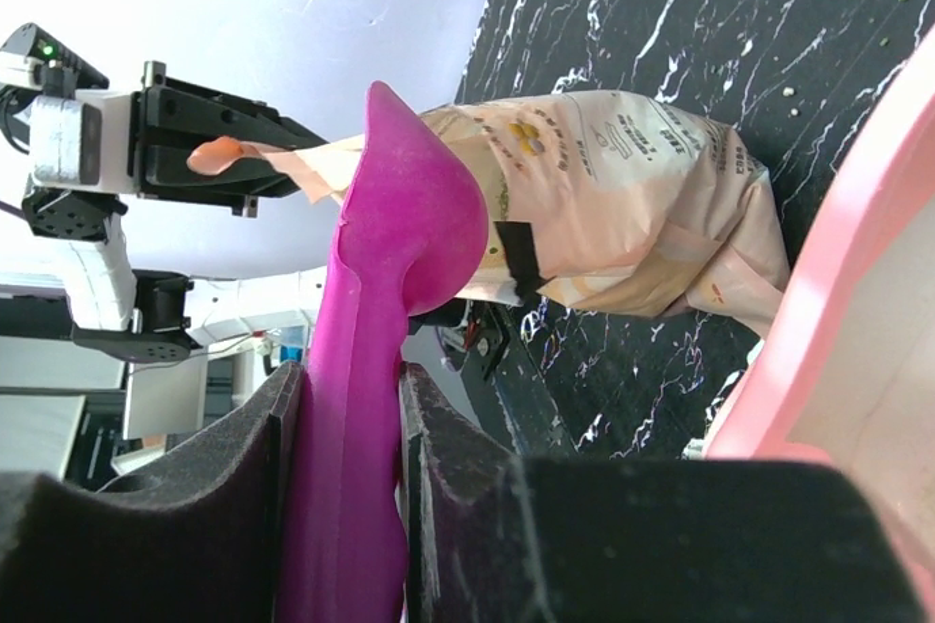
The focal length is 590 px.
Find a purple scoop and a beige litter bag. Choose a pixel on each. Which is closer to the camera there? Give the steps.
Purple scoop: at (411, 235), depth ~ 16.6 cm
Beige litter bag: at (631, 181), depth ~ 26.9 cm
Compare the depths: 16.6 < 26.9
Closer to the camera: purple scoop
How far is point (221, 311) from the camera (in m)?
0.648
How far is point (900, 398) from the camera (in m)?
0.240
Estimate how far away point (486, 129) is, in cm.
24.7
